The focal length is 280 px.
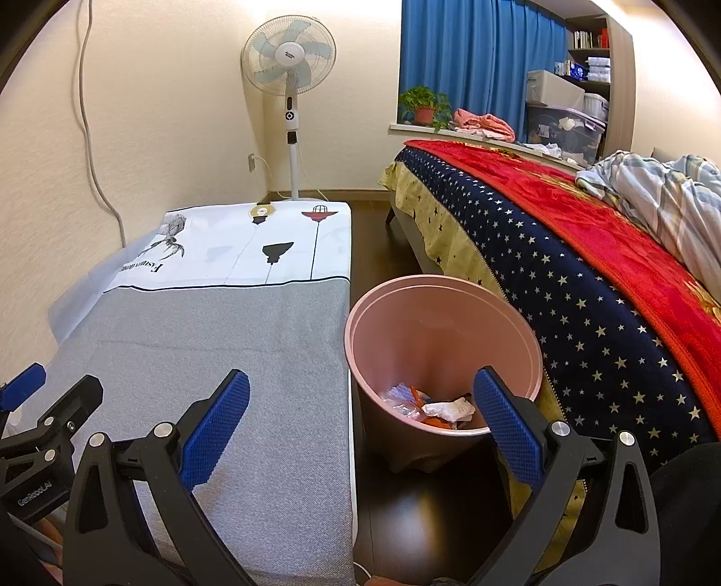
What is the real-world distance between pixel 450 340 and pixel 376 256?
31.17 inches

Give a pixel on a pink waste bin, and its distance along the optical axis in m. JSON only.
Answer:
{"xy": [444, 356], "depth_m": 0.464}

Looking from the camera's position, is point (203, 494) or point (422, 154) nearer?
point (203, 494)

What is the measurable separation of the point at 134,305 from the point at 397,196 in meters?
0.870

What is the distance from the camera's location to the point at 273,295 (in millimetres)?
364

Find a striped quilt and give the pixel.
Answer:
(658, 194)

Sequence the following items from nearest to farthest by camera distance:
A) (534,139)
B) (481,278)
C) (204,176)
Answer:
(481,278) → (204,176) → (534,139)

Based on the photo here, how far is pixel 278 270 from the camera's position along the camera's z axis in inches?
16.21

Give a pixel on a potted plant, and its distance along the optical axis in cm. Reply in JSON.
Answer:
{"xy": [424, 108], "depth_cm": 151.0}

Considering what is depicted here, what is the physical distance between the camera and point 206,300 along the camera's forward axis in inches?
13.93

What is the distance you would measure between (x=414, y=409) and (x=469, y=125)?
1.809 meters

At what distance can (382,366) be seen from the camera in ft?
1.495

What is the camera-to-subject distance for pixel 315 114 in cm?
131.8

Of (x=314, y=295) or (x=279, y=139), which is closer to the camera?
(x=314, y=295)

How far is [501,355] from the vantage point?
0.362m

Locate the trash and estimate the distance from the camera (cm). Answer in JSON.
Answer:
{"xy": [433, 408], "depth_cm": 39.1}

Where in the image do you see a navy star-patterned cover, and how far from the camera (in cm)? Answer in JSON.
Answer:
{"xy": [563, 289], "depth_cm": 25.4}

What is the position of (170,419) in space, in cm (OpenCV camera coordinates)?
(-18.7, 12.2, 20.5)

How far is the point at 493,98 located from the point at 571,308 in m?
2.452

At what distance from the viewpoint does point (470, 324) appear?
1.350 ft

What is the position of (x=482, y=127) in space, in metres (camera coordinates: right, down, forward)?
(0.807, -1.113, 1.447)

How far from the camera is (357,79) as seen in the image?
47.68 inches

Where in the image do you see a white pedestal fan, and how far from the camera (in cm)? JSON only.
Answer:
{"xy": [289, 63], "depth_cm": 88.8}
